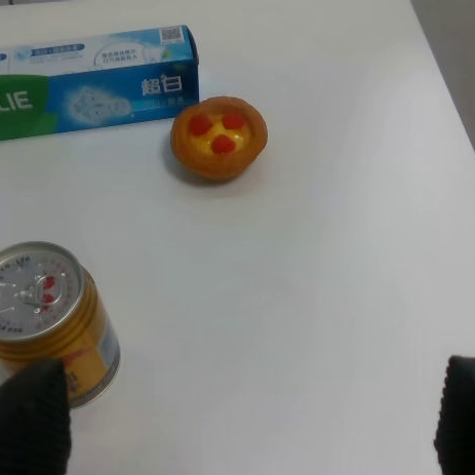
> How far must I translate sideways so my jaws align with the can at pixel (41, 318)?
Just about 10.0 centimetres to the left.
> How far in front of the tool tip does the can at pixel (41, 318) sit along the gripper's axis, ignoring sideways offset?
Close to 18.4 centimetres.
